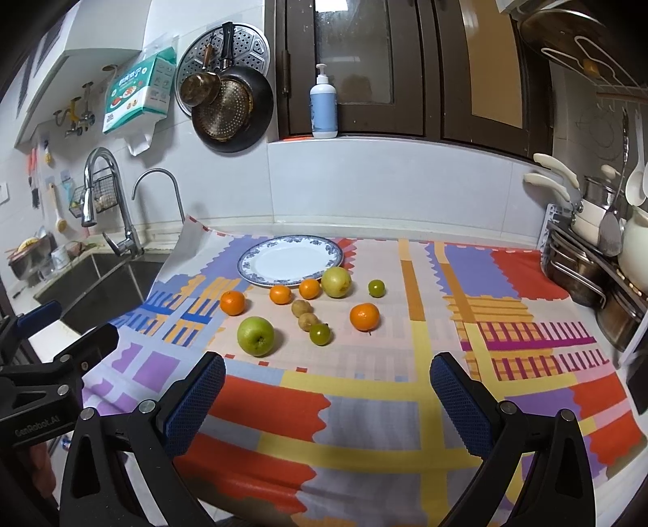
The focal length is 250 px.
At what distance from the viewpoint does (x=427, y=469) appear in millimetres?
167

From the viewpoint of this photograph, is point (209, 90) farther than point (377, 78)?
No

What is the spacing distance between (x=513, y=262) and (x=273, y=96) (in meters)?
0.712

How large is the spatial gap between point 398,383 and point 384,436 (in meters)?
0.071

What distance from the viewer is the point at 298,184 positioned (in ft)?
1.829

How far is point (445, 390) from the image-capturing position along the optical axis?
0.090 meters

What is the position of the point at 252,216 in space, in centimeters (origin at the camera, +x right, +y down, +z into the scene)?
(-19.7, -16.5, 62.2)

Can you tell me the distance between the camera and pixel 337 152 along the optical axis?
50.3 cm

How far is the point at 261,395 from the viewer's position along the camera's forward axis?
0.252 metres

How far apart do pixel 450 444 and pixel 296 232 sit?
0.546 metres

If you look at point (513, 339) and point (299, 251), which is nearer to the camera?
point (513, 339)

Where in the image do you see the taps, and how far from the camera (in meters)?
(122, 200), 0.550 meters

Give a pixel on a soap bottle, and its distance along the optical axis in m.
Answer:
[323,103], 0.451 m

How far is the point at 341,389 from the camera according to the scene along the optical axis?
26.0 cm

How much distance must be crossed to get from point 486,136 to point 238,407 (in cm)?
73.4

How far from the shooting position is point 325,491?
0.519ft

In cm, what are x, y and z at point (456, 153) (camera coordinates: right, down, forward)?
(28.5, -27.7, 44.8)

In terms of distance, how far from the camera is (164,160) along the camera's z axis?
563 mm

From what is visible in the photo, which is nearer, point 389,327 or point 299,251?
point 389,327
